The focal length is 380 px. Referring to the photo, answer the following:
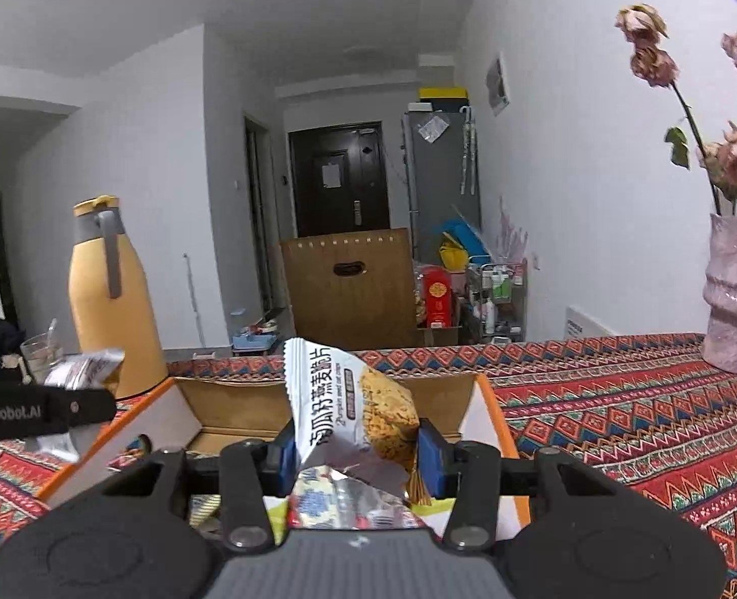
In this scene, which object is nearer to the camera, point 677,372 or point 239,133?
point 677,372

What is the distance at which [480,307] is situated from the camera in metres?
1.943

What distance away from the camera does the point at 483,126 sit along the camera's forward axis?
2.419m

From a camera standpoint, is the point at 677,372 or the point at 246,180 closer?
the point at 677,372

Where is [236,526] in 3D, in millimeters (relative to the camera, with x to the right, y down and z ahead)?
(-23, 39, 54)

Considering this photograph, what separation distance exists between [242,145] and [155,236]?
1179 mm

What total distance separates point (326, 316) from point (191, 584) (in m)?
1.061

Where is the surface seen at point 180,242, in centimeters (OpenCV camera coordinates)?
(-140.7, -45.3, 256.7)

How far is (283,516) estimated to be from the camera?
225mm

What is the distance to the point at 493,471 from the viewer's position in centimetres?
7.7

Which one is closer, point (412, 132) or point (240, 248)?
point (412, 132)

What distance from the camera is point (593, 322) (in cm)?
113.6

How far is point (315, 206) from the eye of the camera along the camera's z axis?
4.659m

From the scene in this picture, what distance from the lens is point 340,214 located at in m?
4.672

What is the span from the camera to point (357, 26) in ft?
8.922

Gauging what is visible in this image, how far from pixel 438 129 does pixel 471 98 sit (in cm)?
39.6

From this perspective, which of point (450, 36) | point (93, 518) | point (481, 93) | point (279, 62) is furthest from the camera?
point (279, 62)

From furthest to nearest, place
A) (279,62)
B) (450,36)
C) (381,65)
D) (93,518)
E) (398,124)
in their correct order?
(398,124) > (381,65) > (279,62) > (450,36) > (93,518)

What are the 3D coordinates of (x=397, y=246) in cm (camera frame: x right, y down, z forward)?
(8.6, -16.0, 113.5)

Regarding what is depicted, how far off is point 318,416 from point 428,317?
5.693ft

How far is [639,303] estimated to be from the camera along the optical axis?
33.63 inches

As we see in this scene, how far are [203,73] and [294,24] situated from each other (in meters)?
0.922

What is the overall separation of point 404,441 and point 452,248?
100.80 inches
